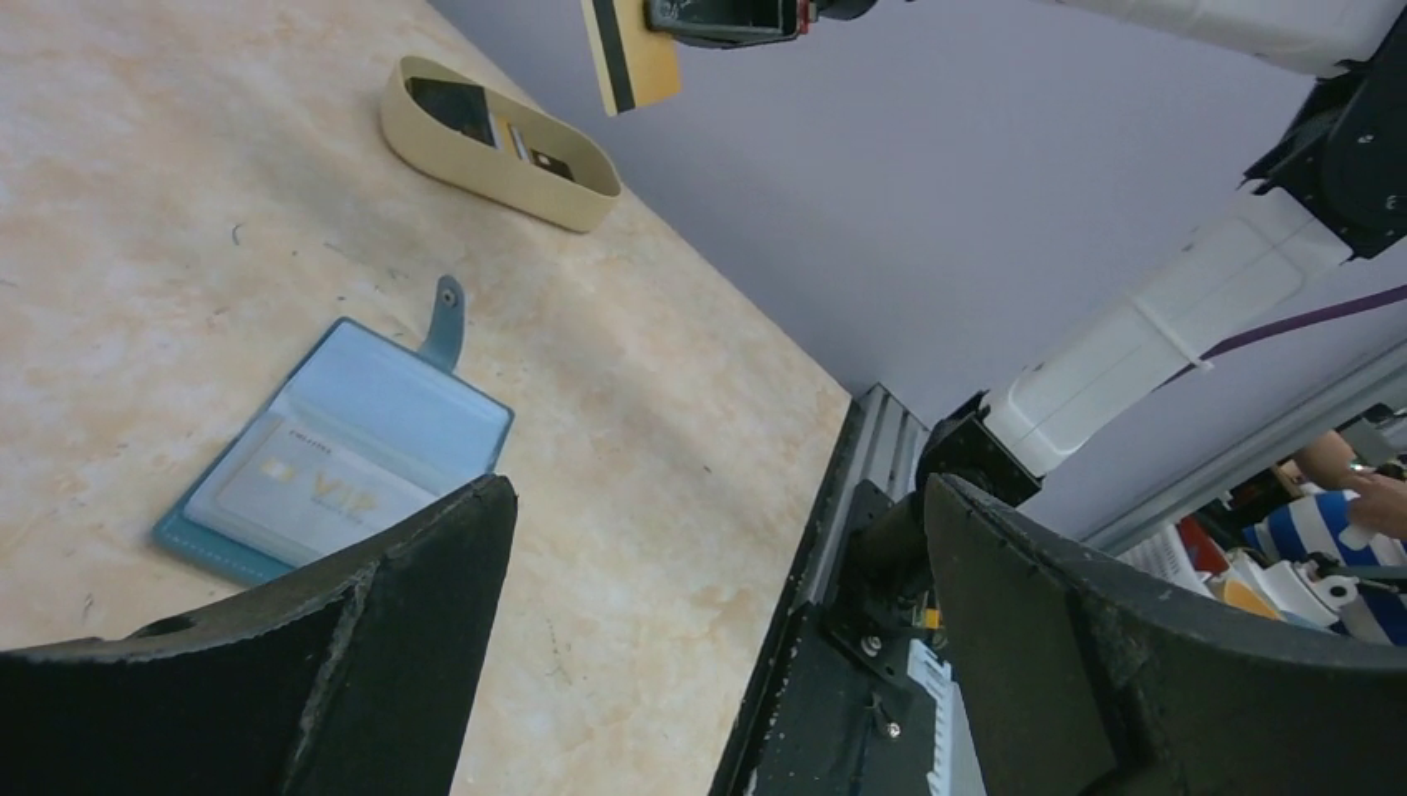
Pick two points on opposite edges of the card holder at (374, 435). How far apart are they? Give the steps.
Actual size: about 15.6 cm
Edges: (154, 537), (453, 374)
Size in the image = sqrt((453 - 154)^2 + (537 - 374)^2) = 341 px
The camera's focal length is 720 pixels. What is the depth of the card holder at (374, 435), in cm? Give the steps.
Distance = focal length * actual size / size in the image = 720 * 15.6 / 341 = 32.9 cm
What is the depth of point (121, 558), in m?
0.244
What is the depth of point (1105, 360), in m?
0.405
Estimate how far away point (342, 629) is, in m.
0.082
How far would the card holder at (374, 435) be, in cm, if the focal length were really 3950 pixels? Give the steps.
Distance = focal length * actual size / size in the image = 3950 * 15.6 / 341 = 180.7 cm
